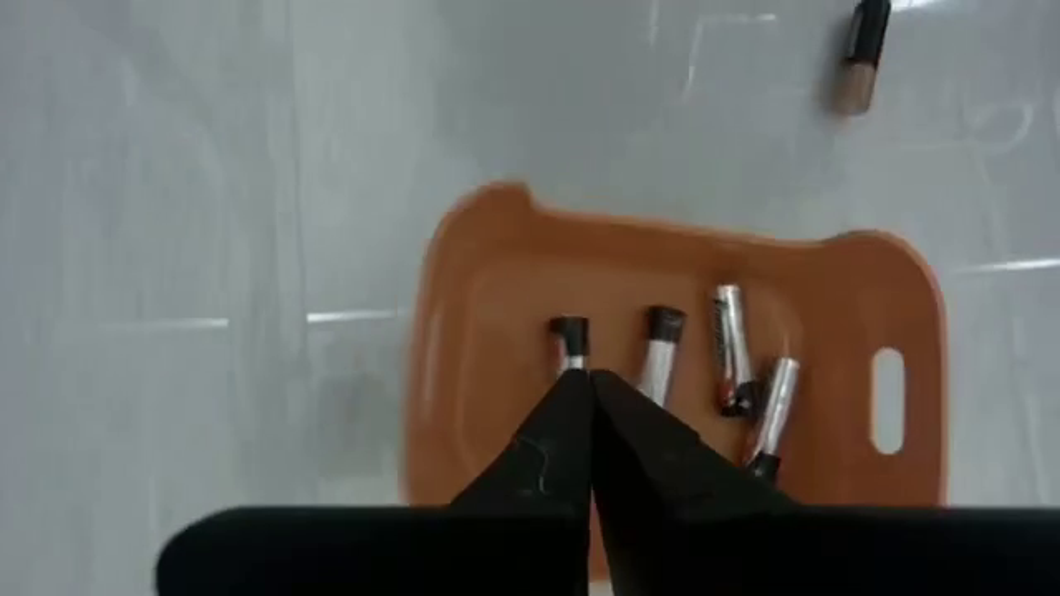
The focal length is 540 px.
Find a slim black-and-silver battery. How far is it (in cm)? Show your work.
Position in the image: (737, 386)
Endpoints: (733, 285), (738, 415)
Span in the image = √((738 − 733)² + (415 − 285)²) = 130 px
Actual span ≈ 5.0 cm
Distance = focal length × actual span / span in the image = 540 × 5.0 / 130 = 20.8 cm
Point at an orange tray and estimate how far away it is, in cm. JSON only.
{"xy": [527, 264], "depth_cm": 20.0}
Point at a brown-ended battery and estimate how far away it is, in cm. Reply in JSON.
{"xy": [855, 85], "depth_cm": 22.5}
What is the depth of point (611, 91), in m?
0.221
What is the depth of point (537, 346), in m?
0.201
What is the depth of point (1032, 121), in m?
0.249
